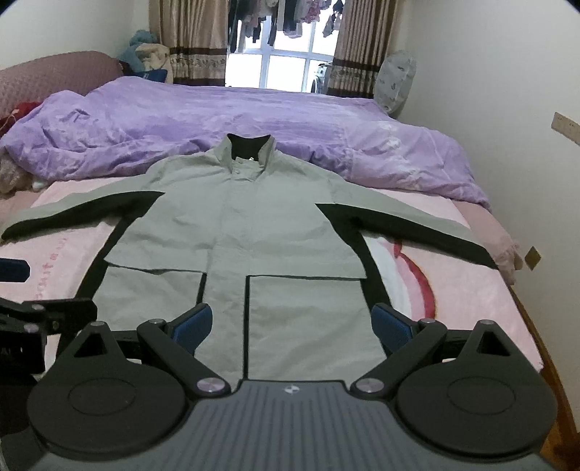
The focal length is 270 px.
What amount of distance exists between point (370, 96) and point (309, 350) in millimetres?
2579

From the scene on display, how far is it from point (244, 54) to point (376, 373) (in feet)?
13.123

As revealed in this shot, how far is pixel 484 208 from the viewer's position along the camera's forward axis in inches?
28.99

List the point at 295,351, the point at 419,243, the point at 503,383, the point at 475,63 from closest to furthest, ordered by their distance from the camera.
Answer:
the point at 503,383, the point at 295,351, the point at 419,243, the point at 475,63

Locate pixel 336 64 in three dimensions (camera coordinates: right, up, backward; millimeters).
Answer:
(421, 1666, -2101)

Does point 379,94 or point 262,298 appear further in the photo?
point 379,94

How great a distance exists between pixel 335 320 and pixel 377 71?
2.575 meters

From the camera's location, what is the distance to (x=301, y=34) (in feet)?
8.720

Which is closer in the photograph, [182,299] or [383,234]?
[182,299]

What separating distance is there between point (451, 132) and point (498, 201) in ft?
2.214

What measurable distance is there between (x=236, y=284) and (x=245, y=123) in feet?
2.036

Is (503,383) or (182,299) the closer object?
(503,383)

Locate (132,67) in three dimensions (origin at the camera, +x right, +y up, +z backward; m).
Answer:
(-1.373, 1.525, -1.684)

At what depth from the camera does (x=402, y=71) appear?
1.933m

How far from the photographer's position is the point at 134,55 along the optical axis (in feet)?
5.401

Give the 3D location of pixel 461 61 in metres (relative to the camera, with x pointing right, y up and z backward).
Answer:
(1.183, 1.267, -1.286)

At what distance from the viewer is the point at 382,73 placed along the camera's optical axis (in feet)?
6.769

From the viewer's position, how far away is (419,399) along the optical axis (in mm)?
48

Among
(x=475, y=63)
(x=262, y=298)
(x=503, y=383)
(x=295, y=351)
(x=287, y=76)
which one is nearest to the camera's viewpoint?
(x=503, y=383)

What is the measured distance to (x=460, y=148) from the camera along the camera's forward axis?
2.987 feet

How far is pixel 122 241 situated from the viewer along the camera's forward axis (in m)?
0.426

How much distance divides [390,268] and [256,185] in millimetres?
342

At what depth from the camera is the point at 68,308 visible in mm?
131
